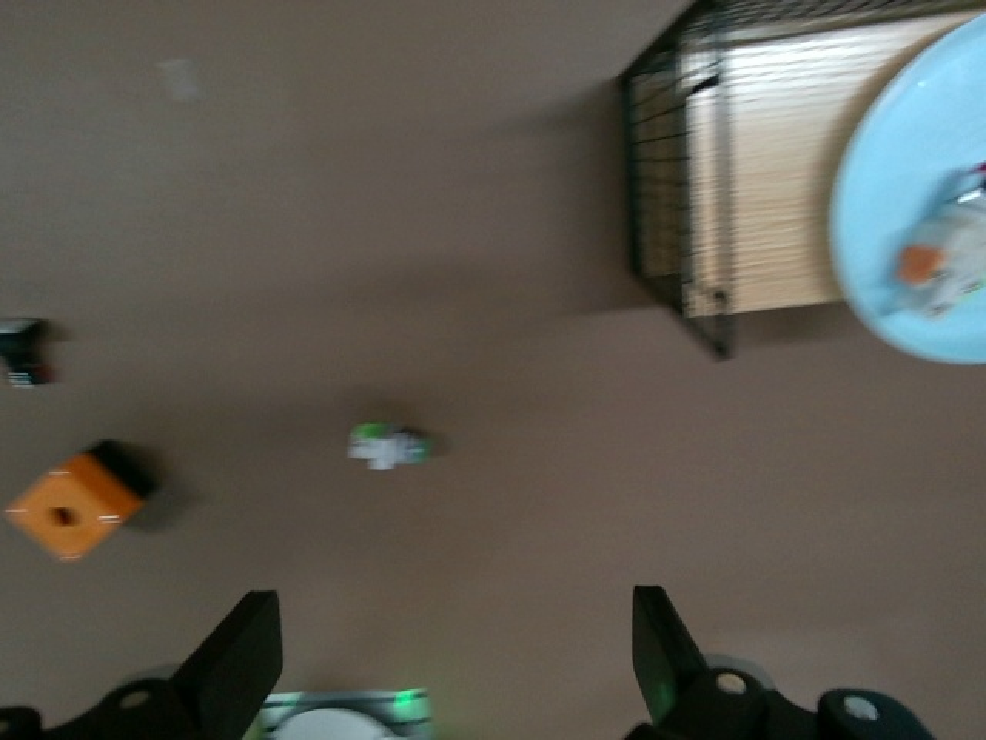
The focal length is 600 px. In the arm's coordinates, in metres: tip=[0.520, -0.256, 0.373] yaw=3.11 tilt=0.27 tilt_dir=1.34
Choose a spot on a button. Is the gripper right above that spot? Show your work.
Button: pixel (937, 261)
Going straight down, the gripper lands at: (508, 296)
Gap right in the picture ≈ 0.243 m
Gap up in the picture ≈ 0.058 m
Picture right, in the arm's axes = (cos(yaw), sin(yaw)) = (cos(3.11), sin(3.11)) = (-1.000, 0.032)
Picture up, in the arm's axes = (-sin(yaw), cos(yaw)) = (-0.032, -1.000)
Move = gap right × picture right + gap up × picture up = 0.243 × (-1.000, 0.032) + 0.058 × (-0.032, -1.000) = (-0.245, -0.050) m
New position = tip + move = (0.520, -0.256) + (-0.245, -0.050) = (0.275, -0.306) m
Distance to move = √((-0.245)² + (-0.050)²) = 0.250 m
Lined up (within 0.02 m)? 0.250 ≥ 0.02, so no
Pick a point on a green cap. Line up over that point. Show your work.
Green cap: pixel (385, 446)
Going straight down, the gripper lands at: (508, 296)
Gap right in the picture ≈ -0.110 m
Gap up in the picture ≈ -0.129 m
Picture right, in the arm's axes = (cos(yaw), sin(yaw)) = (cos(3.11), sin(3.11)) = (-1.000, 0.032)
Picture up, in the arm's axes = (-sin(yaw), cos(yaw)) = (-0.032, -1.000)
Move = gap right × picture right + gap up × picture up = -0.110 × (-1.000, 0.032) + (-0.129) × (-0.032, -1.000) = (0.114, 0.125) m
New position = tip + move = (0.520, -0.256) + (0.114, 0.125) = (0.634, -0.131) m
Distance to move = √(0.114² + 0.125²) = 0.169 m
Lined up before moving (within 0.02 m)? 0.169 ≥ 0.02, so no
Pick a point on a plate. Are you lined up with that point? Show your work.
Plate: pixel (902, 232)
Going straight down, the gripper lands at: (508, 296)
Gap right in the picture ≈ 0.230 m
Gap up in the picture ≈ 0.072 m
Picture right, in the arm's axes = (cos(yaw), sin(yaw)) = (cos(3.11), sin(3.11)) = (-1.000, 0.032)
Picture up, in the arm's axes = (-sin(yaw), cos(yaw)) = (-0.032, -1.000)
Move = gap right × picture right + gap up × picture up = 0.230 × (-1.000, 0.032) + 0.072 × (-0.032, -1.000) = (-0.232, -0.065) m
New position = tip + move = (0.520, -0.256) + (-0.232, -0.065) = (0.288, -0.321) m
Distance to move = √((-0.232)² + (-0.065)²) = 0.241 m
Lined up (within 0.02 m)? 0.241 ≥ 0.02, so no
